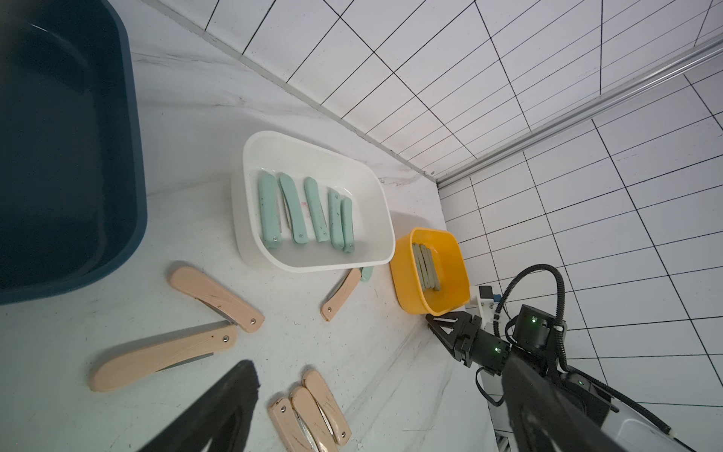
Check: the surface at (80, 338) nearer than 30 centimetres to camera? Yes
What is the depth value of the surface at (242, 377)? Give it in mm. 88 millimetres
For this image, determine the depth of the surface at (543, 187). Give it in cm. 72.2 centimetres
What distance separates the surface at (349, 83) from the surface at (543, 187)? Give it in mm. 594 millimetres
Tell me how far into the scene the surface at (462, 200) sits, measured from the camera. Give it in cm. 87.8 centimetres
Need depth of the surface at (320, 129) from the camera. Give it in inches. 18.6 inches
